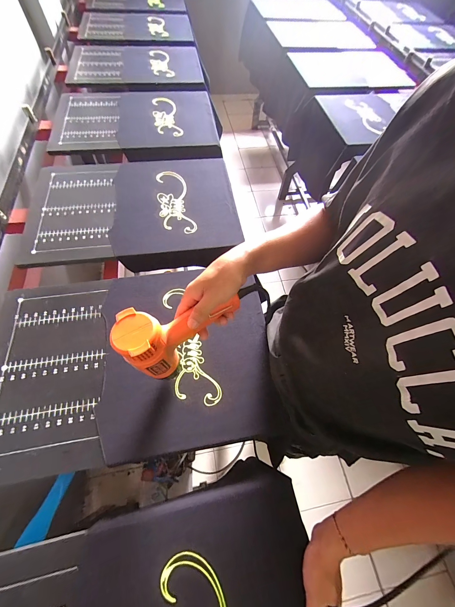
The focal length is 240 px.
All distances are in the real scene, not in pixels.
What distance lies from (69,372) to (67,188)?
0.60 metres

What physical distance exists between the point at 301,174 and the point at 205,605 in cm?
229.2

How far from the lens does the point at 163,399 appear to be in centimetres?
49.0

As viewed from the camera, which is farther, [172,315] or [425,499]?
[172,315]

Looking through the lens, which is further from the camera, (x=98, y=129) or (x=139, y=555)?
(x=98, y=129)

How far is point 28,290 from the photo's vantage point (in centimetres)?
59.2

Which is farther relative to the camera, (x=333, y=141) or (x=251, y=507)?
(x=333, y=141)

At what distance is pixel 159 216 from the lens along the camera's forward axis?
2.405 ft

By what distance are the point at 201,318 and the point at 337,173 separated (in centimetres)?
110.3

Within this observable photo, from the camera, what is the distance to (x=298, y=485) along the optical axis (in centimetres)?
124.9

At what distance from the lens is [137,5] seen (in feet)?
6.03

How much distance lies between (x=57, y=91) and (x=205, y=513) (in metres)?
1.73

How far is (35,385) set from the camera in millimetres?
490

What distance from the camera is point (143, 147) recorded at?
2.914 feet

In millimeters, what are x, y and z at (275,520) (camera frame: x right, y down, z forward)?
(82, 370, 416)

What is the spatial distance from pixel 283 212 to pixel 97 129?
5.438ft

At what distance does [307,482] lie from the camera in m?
1.25

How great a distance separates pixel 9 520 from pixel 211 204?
1.11 meters

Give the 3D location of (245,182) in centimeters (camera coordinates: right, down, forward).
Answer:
(16.5, -111.5, 224.2)

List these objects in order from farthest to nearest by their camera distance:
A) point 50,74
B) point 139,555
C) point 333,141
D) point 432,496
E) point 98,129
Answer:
point 333,141 → point 50,74 → point 98,129 → point 139,555 → point 432,496

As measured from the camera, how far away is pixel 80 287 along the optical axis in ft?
1.96

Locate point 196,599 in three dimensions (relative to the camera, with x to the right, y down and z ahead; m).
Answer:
(-0.047, 0.449, 0.369)

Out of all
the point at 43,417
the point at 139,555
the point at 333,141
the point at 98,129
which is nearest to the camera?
the point at 139,555
